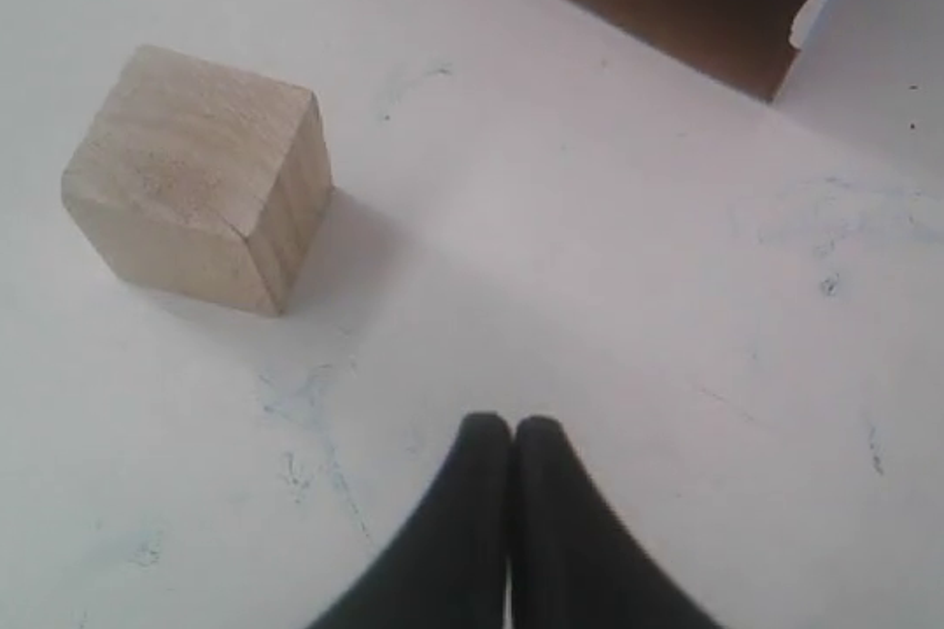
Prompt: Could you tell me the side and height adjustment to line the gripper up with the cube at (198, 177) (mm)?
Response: 101 mm to the left, 5 mm up

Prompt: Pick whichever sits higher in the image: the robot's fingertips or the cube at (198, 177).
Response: the cube at (198, 177)

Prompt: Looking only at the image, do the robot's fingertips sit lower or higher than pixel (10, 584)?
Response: higher

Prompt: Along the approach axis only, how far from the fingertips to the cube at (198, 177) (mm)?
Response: around 167 mm

